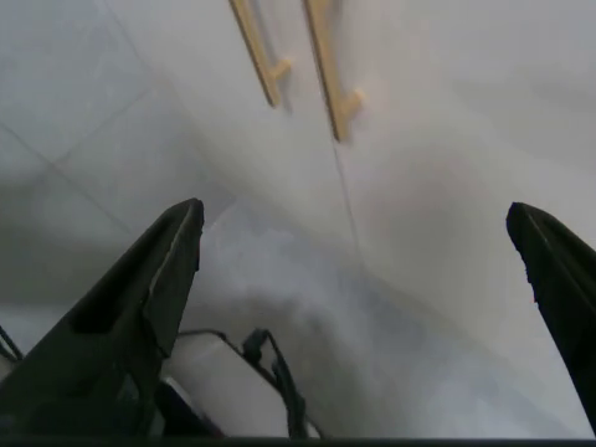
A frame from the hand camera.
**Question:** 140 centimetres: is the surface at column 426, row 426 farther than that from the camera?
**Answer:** no

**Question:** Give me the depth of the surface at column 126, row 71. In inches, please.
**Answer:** 25.8 inches

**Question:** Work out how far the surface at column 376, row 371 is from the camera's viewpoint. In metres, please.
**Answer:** 0.755 metres

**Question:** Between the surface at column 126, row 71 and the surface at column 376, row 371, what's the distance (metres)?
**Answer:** 0.668 metres

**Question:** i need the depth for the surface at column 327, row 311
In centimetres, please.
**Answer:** 83.1 centimetres

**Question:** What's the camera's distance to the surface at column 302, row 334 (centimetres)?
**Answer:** 82.6 centimetres

